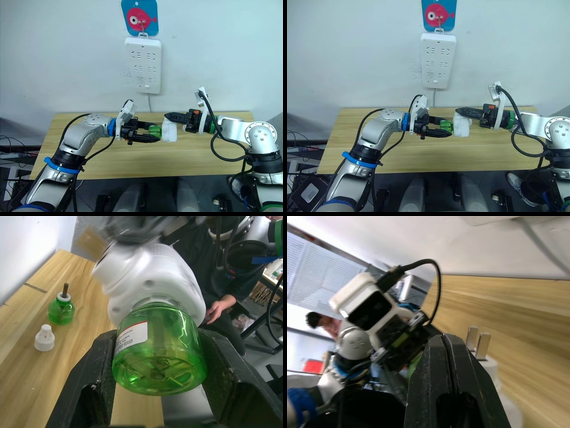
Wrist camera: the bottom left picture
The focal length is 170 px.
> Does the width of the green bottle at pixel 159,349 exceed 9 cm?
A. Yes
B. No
B. No
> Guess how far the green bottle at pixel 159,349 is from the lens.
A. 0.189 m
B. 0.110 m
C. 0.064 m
C. 0.064 m
